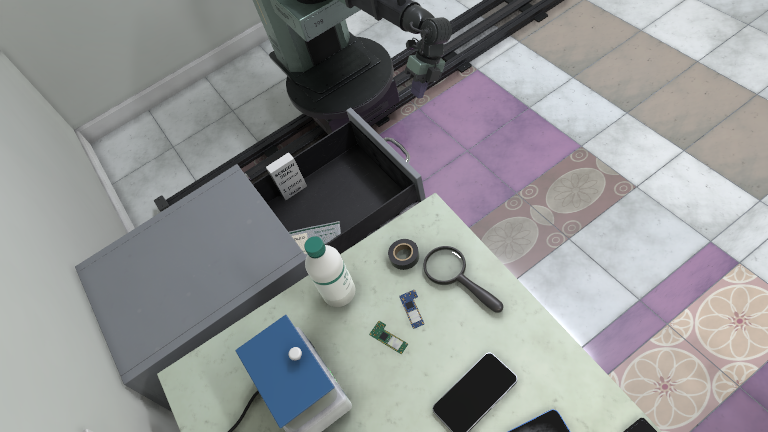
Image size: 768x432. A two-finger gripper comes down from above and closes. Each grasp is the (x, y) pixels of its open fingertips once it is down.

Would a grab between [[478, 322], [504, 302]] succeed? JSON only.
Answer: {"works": false, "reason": "off_balance"}

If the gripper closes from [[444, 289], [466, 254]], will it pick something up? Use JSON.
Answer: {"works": true}

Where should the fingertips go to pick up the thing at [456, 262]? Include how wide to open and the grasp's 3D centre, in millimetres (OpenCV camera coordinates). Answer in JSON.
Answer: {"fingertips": [[459, 291], [472, 268]], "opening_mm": 56, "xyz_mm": [160, 125, 1128]}

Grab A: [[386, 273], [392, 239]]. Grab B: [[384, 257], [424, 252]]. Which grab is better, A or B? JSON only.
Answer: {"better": "B", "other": "slips"}

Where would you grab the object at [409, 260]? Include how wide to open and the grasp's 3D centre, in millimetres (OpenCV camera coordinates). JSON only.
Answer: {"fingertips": [[385, 261], [423, 250]], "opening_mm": 81, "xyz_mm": [42, 82, 1181]}

